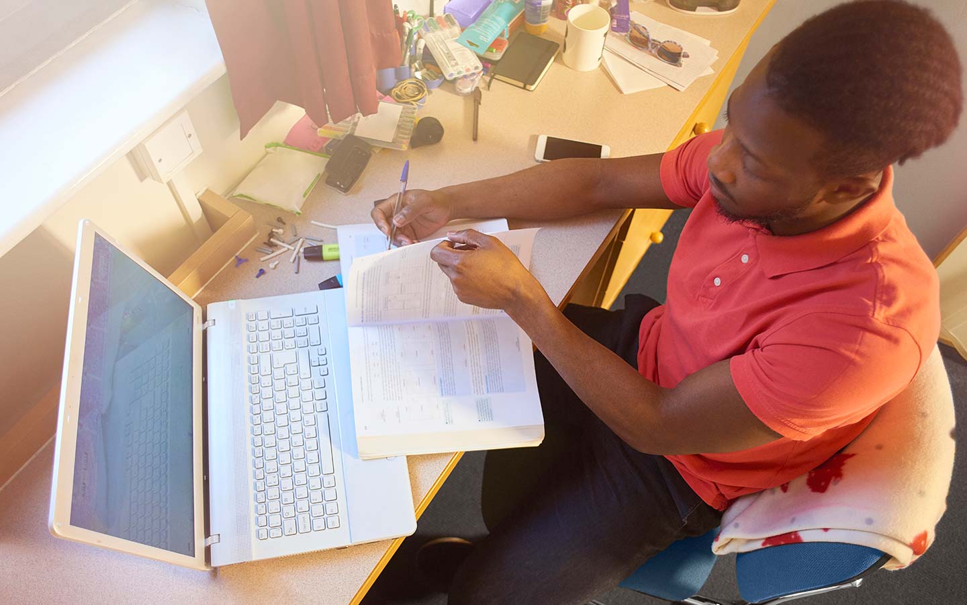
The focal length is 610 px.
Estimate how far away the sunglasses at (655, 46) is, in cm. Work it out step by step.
Edges: (628, 29), (687, 57)
Physical size parallel to the image plane ≈ 15.9 cm
Size in the image = √((687 - 628)² + (57 - 29)²) = 65 px
Distance from the camera = focal length · physical size / size in the image = 610 · 15.9 / 65 = 149.2 cm
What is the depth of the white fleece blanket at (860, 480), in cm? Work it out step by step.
Edges: (716, 553), (947, 375)
Physical size parallel to the image plane ≈ 39.4 cm
Size in the image = √((947 - 716)² + (553 - 375)²) = 292 px
Distance from the camera = focal length · physical size / size in the image = 610 · 39.4 / 292 = 82.3 cm
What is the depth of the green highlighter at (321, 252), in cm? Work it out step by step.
Edges: (302, 253), (339, 252)
Physical size parallel to the image plane ≈ 6.6 cm
Size in the image = √((339 - 302)² + (253 - 252)²) = 37 px
Distance from the camera = focal length · physical size / size in the image = 610 · 6.6 / 37 = 108.8 cm
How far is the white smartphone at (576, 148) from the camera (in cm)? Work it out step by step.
Edges: (535, 146), (609, 156)
Physical size parallel to the image plane ≈ 15.7 cm
Size in the image = √((609 - 535)² + (156 - 146)²) = 75 px
Distance from the camera = focal length · physical size / size in the image = 610 · 15.7 / 75 = 127.7 cm
